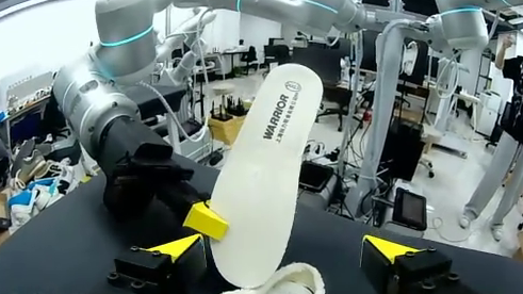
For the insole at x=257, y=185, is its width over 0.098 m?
no
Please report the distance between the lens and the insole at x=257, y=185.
~0.211 m
